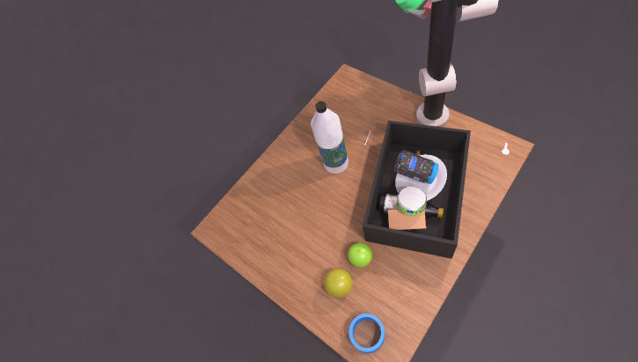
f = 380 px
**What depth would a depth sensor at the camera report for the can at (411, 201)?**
107.1 centimeters

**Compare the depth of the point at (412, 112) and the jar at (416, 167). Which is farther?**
The point at (412, 112)

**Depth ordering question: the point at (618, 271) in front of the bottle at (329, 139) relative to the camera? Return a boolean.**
False

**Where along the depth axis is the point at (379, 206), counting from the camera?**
116.3 centimeters

